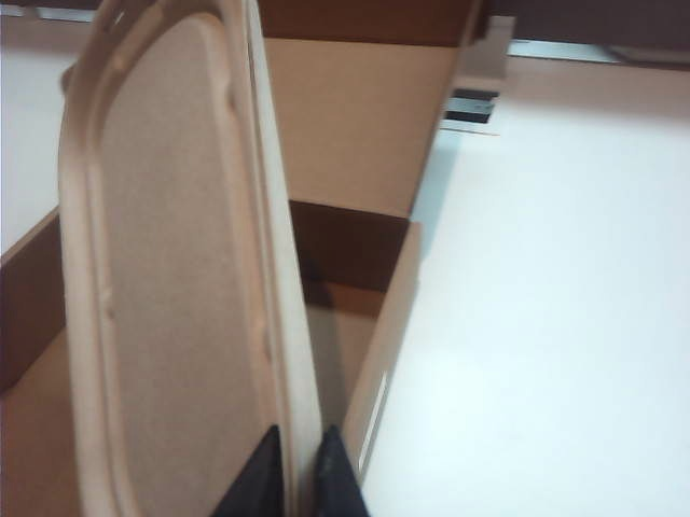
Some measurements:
The point at (x=358, y=296) is at a depth of 29 centimetres.
The camera is separated from the point at (x=628, y=108) by 43 centimetres.
The camera sees the point at (x=328, y=43) at a depth of 38 centimetres.
The point at (x=204, y=395) lies at roughly 14 centimetres from the camera.
The estimated distance from the point at (x=358, y=296) to the point at (x=184, y=283) is 16 centimetres.
The point at (x=326, y=295) lies at roughly 29 centimetres from the camera.
The camera is separated from the point at (x=184, y=283) by 15 centimetres.
The point at (x=491, y=501) has a depth from the camera of 21 centimetres.
